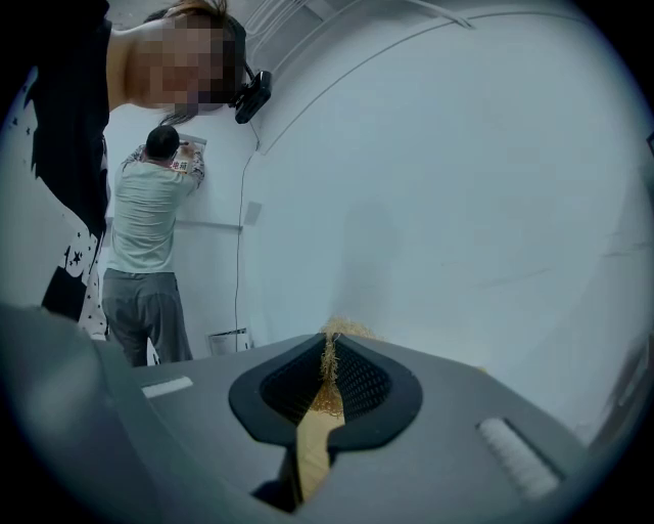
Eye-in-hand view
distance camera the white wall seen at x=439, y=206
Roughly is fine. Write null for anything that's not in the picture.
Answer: About 14 in.
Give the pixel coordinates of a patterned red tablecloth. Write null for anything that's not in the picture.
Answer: null
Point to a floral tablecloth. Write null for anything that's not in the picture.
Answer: null
